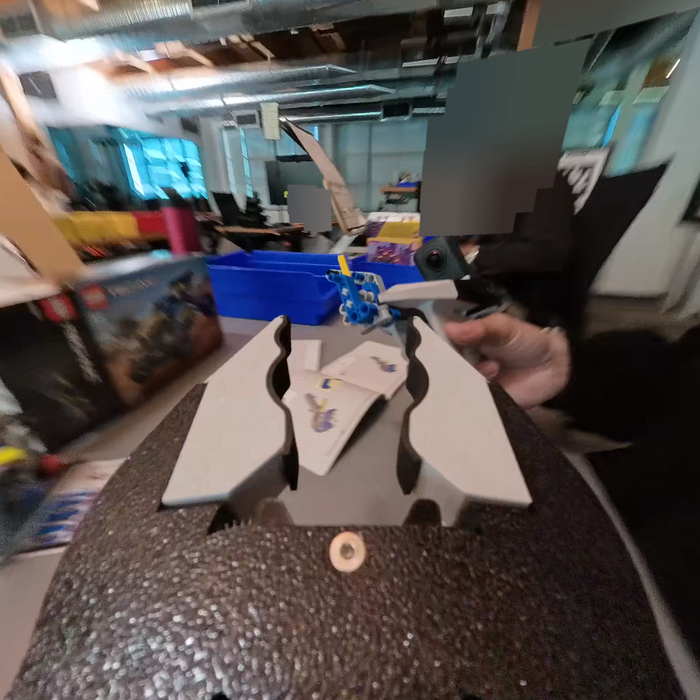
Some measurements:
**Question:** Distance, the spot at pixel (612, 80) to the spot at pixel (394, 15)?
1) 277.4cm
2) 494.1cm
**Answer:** 1) 277.4cm

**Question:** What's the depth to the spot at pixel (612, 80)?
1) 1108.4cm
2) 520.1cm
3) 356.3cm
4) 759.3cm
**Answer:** 3) 356.3cm

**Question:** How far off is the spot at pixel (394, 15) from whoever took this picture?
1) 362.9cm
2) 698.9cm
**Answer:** 1) 362.9cm

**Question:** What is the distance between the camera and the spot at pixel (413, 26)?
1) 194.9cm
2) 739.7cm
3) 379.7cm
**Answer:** 3) 379.7cm

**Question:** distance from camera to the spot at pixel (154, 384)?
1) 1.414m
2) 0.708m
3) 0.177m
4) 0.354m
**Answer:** 4) 0.354m

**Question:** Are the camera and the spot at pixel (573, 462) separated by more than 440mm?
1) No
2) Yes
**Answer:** 1) No

